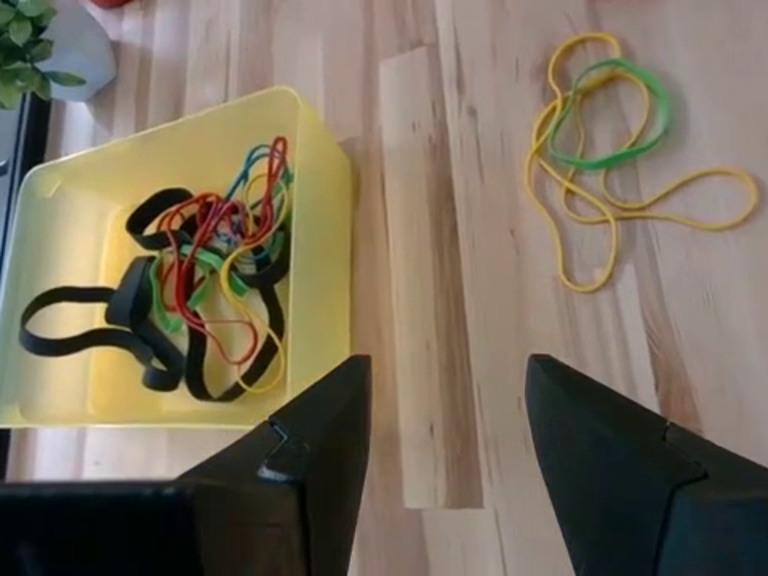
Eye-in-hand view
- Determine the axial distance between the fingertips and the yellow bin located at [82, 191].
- ~30.7 cm
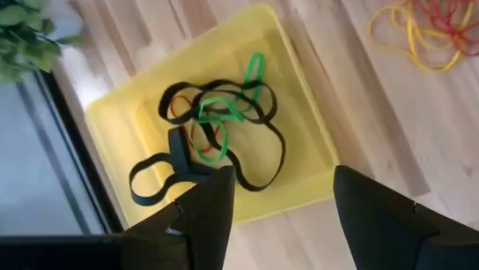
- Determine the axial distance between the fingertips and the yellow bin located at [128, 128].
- ~26.8 cm
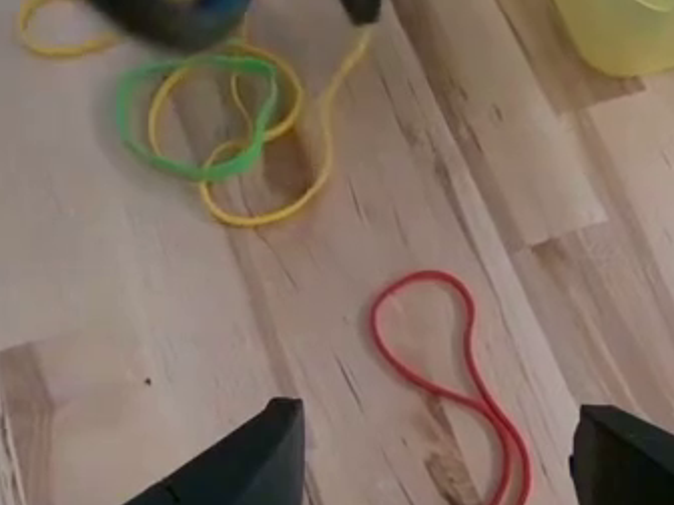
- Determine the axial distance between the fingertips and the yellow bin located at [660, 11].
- ~15.0 cm
